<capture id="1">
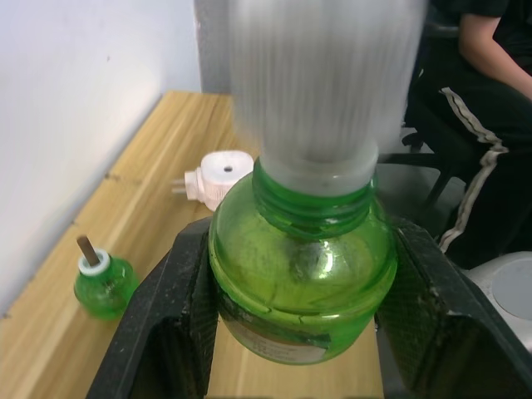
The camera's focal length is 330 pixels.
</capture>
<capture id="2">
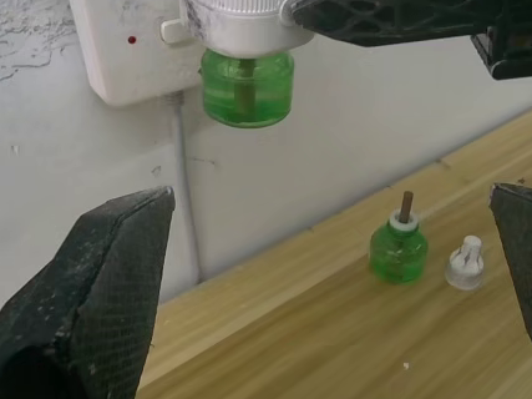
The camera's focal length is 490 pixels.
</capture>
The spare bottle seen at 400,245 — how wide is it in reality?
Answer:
Around 41 mm
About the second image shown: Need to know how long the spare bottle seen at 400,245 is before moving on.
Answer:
Around 60 mm
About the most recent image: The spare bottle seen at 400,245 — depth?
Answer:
Around 369 mm
